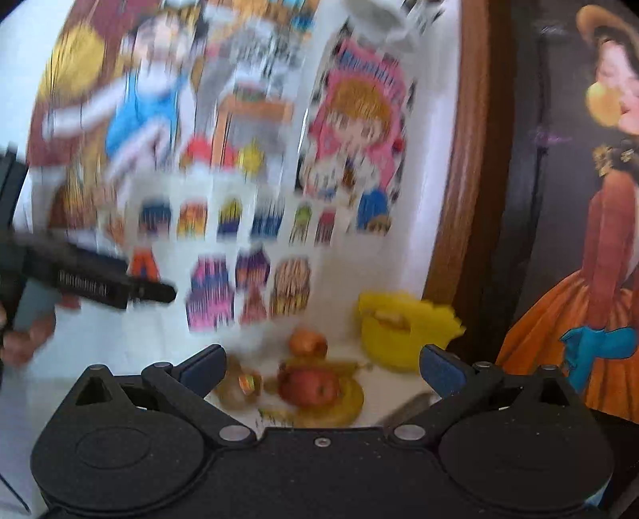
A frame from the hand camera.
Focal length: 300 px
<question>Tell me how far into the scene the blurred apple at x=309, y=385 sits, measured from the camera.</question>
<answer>Around 15.3 inches</answer>
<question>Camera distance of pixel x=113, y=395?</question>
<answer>Around 2.4 inches</answer>
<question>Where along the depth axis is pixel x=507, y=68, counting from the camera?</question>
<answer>Around 21.0 inches</answer>
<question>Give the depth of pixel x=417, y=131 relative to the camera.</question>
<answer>Around 22.9 inches</answer>
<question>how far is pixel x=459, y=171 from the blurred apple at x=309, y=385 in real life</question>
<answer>Around 20.3 inches</answer>
